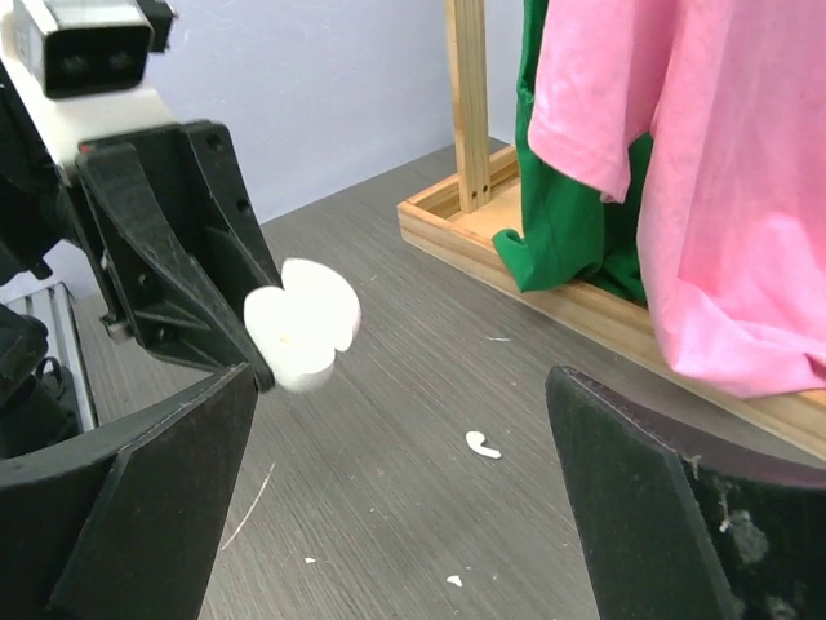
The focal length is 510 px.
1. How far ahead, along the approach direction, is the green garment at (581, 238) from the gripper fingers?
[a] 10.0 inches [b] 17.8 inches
[a]
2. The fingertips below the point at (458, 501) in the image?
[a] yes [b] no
[b]
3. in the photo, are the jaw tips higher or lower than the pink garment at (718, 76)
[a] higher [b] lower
[b]
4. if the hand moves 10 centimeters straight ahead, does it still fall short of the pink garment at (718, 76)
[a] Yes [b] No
[a]
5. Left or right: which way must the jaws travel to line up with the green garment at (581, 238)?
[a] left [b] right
[b]
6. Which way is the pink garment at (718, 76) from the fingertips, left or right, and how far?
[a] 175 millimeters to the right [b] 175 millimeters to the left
[a]
